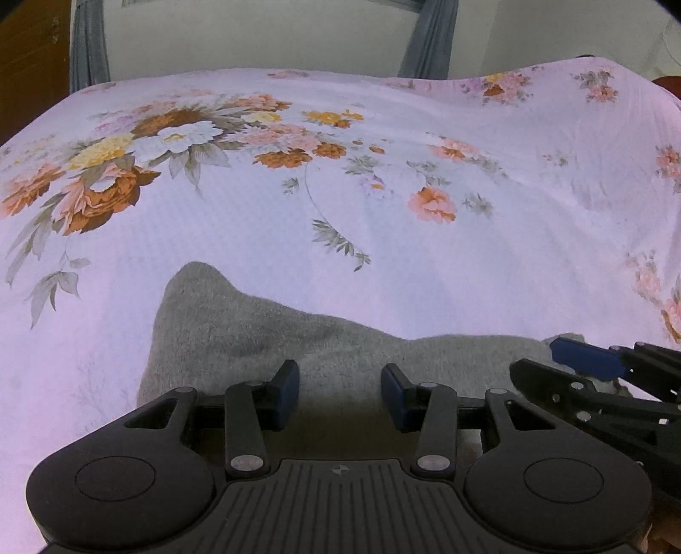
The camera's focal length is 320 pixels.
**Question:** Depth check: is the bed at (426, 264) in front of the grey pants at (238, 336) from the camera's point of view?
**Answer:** no

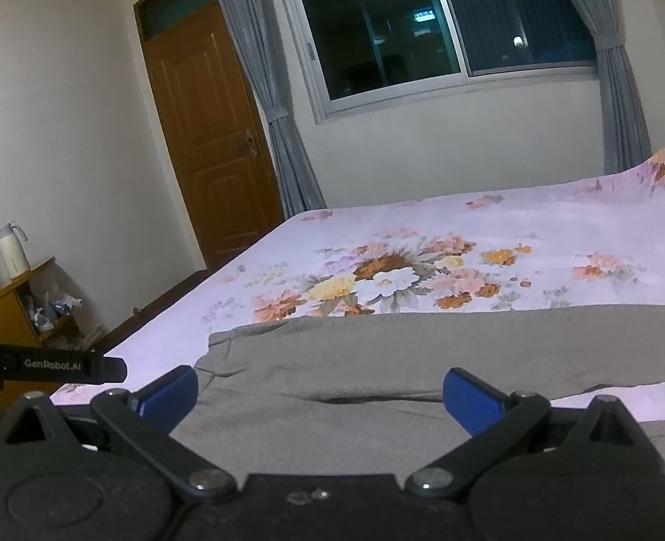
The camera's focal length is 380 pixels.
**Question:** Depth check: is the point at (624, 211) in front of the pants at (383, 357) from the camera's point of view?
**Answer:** no

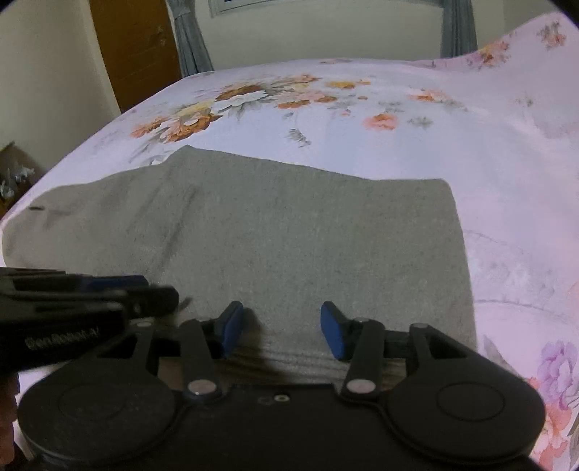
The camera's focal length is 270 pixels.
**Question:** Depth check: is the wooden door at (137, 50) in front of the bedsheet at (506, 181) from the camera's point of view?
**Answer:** no

